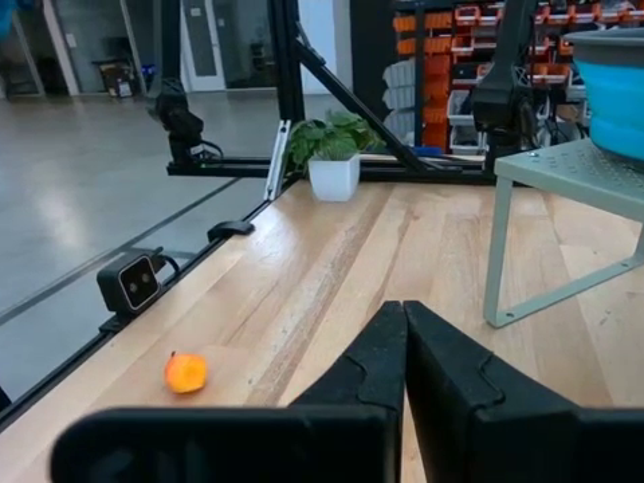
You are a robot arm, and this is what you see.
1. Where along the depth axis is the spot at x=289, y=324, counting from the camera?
Roughly 40.4 cm.
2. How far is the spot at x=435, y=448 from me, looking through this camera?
Close to 7.4 cm.
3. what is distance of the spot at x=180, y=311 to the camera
The camera is 43.7 cm from the spot at x=180, y=311.
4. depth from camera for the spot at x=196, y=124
85.3 cm, roughly.
